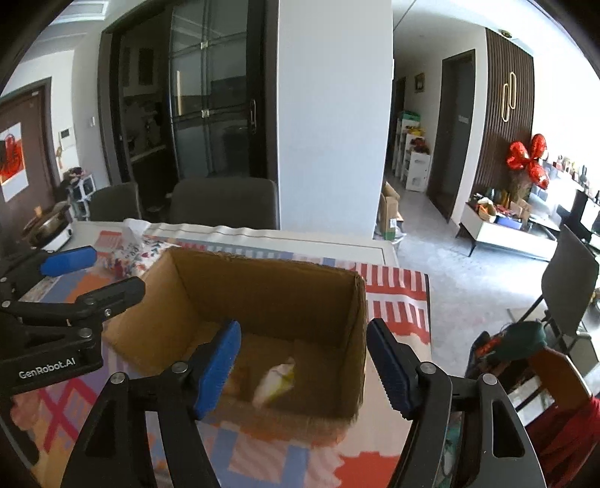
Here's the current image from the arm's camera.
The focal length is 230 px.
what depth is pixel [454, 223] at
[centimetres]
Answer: 213.7 centimetres
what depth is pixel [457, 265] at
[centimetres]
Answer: 166.9 centimetres
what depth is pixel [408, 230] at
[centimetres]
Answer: 213.9 centimetres
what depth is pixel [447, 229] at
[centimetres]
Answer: 218.0 centimetres
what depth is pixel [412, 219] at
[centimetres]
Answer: 233.6 centimetres
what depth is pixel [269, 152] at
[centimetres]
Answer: 119.8 centimetres
